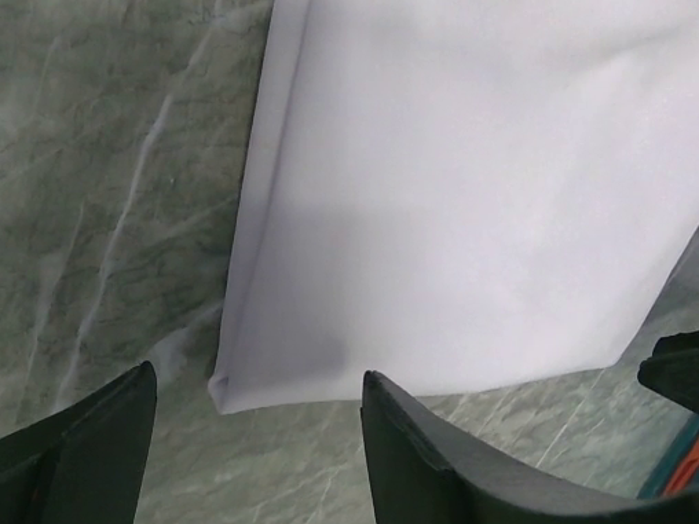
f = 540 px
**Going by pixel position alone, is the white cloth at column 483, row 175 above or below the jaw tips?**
In the image, the white cloth at column 483, row 175 is above the jaw tips.

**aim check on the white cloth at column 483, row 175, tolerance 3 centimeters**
Nope.

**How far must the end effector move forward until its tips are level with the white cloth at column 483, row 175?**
About 6.8 centimeters along the axis.

